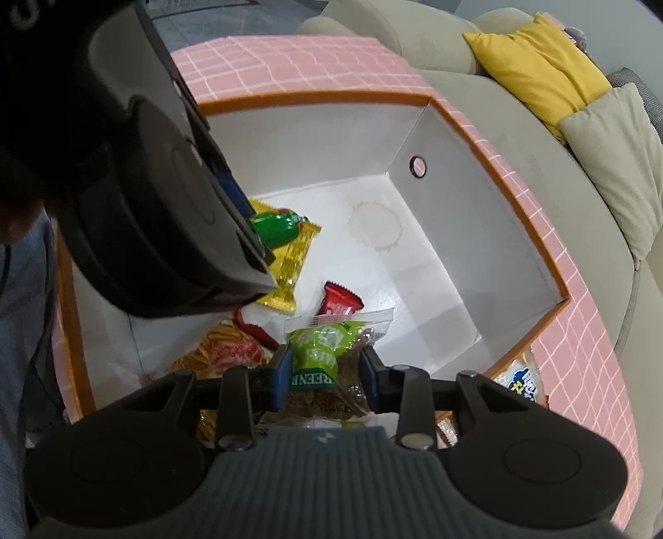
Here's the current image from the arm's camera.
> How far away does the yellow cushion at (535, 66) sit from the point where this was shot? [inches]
about 21.7 inches
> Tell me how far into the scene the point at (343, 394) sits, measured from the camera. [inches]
about 4.9 inches
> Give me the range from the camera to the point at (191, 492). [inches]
about 1.6 inches
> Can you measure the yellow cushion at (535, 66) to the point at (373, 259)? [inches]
about 32.5 inches
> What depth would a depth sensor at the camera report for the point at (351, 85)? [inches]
about 15.7 inches
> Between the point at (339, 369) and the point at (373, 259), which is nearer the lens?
the point at (339, 369)
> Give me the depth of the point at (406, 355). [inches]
about 9.7 inches
